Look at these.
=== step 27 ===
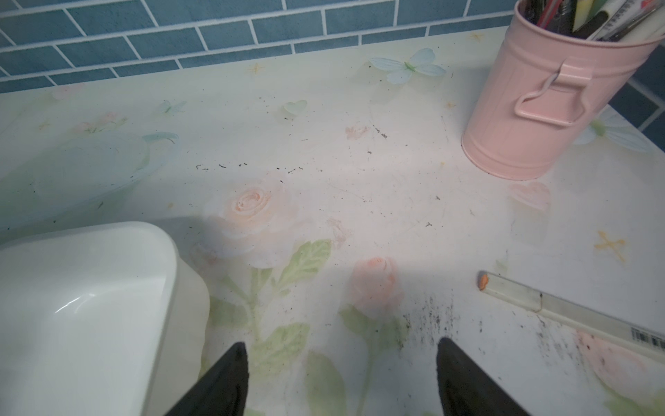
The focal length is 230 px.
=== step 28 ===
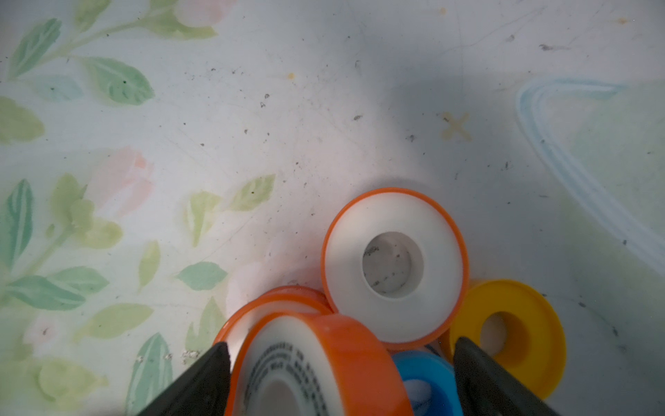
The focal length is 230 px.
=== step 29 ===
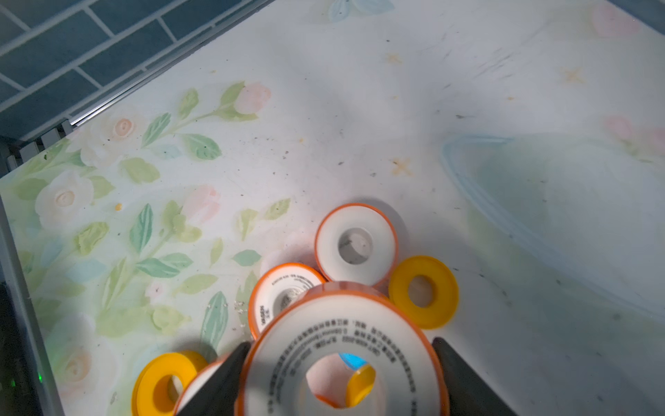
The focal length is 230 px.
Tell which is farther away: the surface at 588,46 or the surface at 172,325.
The surface at 588,46 lies farther out.

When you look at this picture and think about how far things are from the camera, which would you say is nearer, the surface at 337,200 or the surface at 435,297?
It's the surface at 435,297.

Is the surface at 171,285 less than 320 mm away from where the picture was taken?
Yes.

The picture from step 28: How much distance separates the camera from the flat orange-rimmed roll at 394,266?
Close to 143 mm.

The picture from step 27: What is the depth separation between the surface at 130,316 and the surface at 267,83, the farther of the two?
It's 186 mm deeper.

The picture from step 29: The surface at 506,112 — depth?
Estimated at 260 mm.

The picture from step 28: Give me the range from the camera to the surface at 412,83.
I'd estimate 161 mm.

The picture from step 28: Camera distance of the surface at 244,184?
148 mm from the camera.

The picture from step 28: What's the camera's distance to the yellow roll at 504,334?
136 mm or so.

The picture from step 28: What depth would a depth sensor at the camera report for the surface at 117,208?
About 145 mm from the camera.

